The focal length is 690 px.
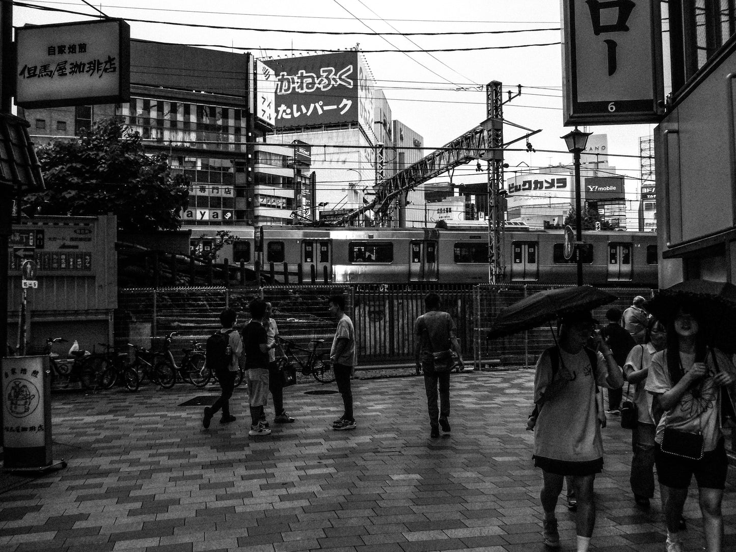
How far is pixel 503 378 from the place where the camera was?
15.1 meters

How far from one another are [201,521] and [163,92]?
201 feet

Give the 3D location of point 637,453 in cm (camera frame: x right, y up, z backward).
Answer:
(233, -154, -593)

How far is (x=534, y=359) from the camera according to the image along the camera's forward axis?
17344 millimetres

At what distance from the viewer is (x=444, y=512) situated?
575cm

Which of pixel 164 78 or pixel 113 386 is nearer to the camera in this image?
pixel 113 386

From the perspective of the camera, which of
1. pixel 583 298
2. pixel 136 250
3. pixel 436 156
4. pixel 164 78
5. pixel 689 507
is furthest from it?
pixel 164 78

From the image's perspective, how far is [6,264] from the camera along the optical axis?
28.0 ft

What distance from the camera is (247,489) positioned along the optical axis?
21.5 ft

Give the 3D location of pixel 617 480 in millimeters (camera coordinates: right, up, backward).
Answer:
(2463, -2018, -6770)

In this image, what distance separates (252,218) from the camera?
60688 millimetres

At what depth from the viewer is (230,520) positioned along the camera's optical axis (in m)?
5.63

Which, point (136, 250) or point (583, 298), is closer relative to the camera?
point (583, 298)

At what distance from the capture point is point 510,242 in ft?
95.8

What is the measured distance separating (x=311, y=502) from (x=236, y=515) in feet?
2.29

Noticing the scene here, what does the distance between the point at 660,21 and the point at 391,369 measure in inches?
383

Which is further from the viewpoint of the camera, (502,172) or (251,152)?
(251,152)

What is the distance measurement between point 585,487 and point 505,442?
416cm

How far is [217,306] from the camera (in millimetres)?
15359

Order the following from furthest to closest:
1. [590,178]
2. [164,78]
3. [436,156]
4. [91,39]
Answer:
[590,178]
[164,78]
[436,156]
[91,39]

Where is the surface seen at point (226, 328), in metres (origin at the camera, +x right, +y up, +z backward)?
(-2.03, -0.75, -9.88)

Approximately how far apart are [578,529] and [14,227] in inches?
513

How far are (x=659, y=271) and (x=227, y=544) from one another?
291 inches
